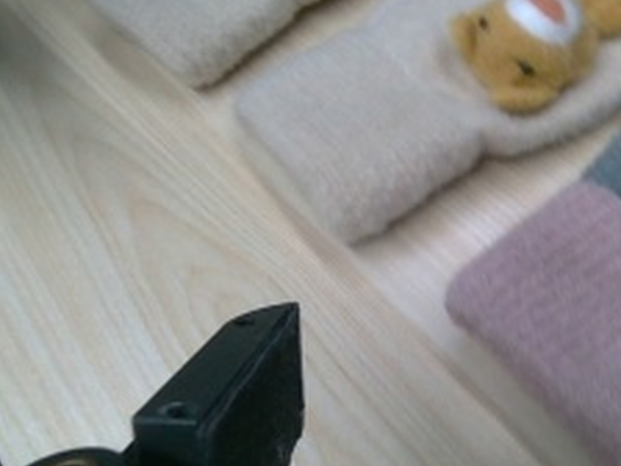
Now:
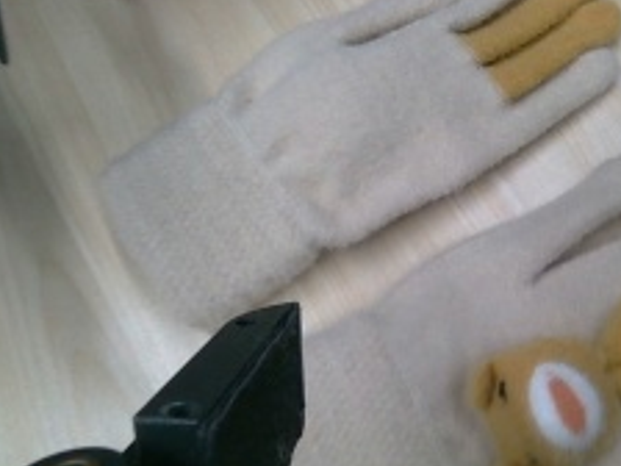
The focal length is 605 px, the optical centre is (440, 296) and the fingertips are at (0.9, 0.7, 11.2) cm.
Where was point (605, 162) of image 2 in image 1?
out of view
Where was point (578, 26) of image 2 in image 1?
out of view
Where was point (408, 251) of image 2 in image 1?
[373, 1]
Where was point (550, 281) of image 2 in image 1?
out of view
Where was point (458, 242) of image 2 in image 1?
out of view
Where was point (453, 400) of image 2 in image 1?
[444, 67]
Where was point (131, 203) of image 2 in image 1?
out of view
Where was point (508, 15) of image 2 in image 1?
out of view
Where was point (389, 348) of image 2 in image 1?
[372, 39]
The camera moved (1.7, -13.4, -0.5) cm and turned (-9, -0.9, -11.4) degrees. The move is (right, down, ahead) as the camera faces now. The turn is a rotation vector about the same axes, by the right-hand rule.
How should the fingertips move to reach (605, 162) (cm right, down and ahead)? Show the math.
Match in image 1: out of view, so can't triangulate
Depth ~ 21.5 cm
Right of the camera = (x - centre x) * depth / focal length = (605 - 440) * 21.5 / 605 = 5.9 cm
Down from the camera = (y - centre y) * depth / focal length = (162 - 296) * 21.5 / 605 = -4.8 cm
Offset = (right, down, depth) - fingertips = (5.9, -4.8, 21.5) - (0.9, 0.7, 11.2) = (5.0, -5.5, 10.3) cm
If I closed now, would that point be between the fingertips? no
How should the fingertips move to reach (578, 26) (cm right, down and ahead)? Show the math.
Match in image 1: out of view, so can't triangulate
Depth ~ 23.0 cm
Right of the camera = (x - centre x) * depth / focal length = (578 - 440) * 23.0 / 605 = 5.2 cm
Down from the camera = (y - centre y) * depth / focal length = (26 - 296) * 23.0 / 605 = -10.3 cm
Offset = (right, down, depth) - fingertips = (5.2, -10.3, 23.0) - (0.9, 0.7, 11.2) = (4.3, -11.0, 11.8) cm
If I closed now, would that point be between the fingertips? no
